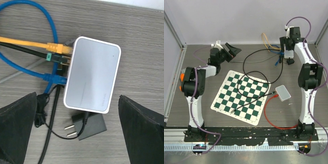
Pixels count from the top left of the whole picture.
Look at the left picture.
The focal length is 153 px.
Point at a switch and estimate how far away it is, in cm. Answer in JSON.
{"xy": [92, 74], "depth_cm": 22.1}
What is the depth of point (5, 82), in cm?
24.5
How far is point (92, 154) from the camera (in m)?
0.27
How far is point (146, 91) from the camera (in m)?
0.28
